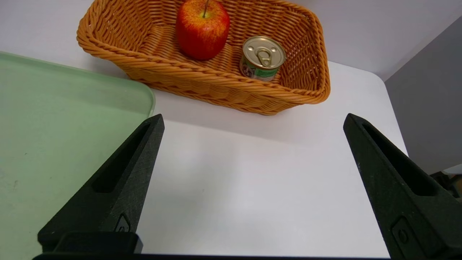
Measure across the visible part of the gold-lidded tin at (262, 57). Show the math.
Physical size ~ 6.0 cm
Endpoints: (243, 54), (283, 62)
Size in the image = sqrt((283 - 243)**2 + (62 - 54)**2) = 41 px
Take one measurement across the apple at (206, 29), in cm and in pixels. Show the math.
Physical size ~ 7.4 cm
Endpoints: (175, 29), (229, 29)
Size in the image = 229 - 175 = 54 px
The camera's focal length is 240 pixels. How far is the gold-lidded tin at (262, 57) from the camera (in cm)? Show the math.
Distance from the camera = focal length * physical size / size in the image = 240 * 6.0 / 41 = 35.1 cm
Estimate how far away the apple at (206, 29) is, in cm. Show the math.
Distance from the camera = focal length * physical size / size in the image = 240 * 7.4 / 54 = 32.9 cm
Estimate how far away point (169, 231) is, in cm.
24.7
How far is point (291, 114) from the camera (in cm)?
36.9
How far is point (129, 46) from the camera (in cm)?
32.9
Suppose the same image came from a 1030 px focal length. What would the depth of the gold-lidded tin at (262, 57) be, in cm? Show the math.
Distance from the camera = focal length * physical size / size in the image = 1030 * 6.0 / 41 = 150.7 cm
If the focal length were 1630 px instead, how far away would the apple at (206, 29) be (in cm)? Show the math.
Distance from the camera = focal length * physical size / size in the image = 1630 * 7.4 / 54 = 223.4 cm
